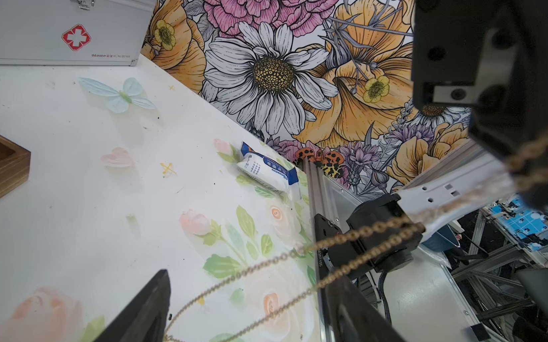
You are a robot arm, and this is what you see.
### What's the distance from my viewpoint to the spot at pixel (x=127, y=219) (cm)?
24.0 cm

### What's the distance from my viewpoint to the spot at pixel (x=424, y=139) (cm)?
62.3 cm

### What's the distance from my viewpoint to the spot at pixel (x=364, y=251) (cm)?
33.5 cm

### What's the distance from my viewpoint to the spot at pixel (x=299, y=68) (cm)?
54.8 cm

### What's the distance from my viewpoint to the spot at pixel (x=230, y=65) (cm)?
55.2 cm

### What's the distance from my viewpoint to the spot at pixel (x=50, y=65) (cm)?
29.4 cm

